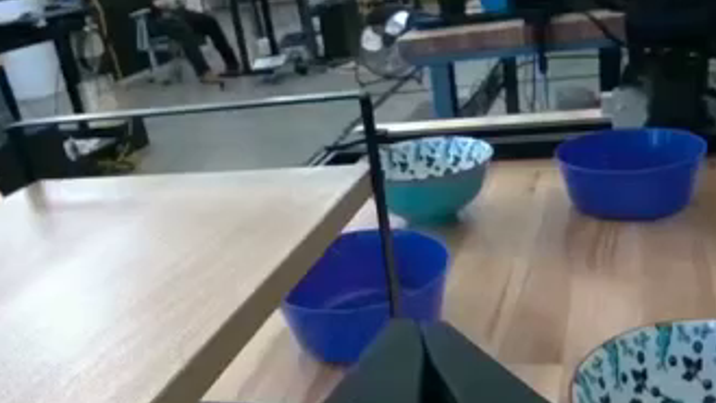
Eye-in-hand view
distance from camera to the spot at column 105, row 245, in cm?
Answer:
28.2 centimetres
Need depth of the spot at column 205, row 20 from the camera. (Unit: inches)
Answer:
184.4 inches
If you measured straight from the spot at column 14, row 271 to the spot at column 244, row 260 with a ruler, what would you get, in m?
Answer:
0.098 metres
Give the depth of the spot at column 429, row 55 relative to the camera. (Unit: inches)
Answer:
71.8 inches
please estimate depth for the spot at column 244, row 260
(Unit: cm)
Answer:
24.5 centimetres
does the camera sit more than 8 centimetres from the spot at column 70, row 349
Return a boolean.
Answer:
true
